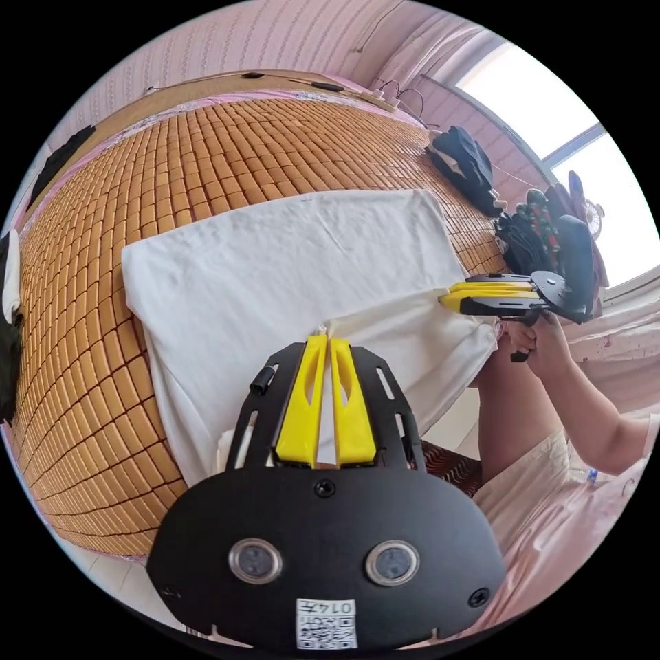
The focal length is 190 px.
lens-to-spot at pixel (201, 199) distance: 18.2 cm
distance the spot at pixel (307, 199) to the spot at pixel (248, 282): 15.4 cm
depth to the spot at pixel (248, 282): 18.4 cm
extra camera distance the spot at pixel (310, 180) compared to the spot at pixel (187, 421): 10.5 cm
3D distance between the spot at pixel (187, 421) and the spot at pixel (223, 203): 25.8 cm
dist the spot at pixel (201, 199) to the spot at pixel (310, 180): 16.5 cm
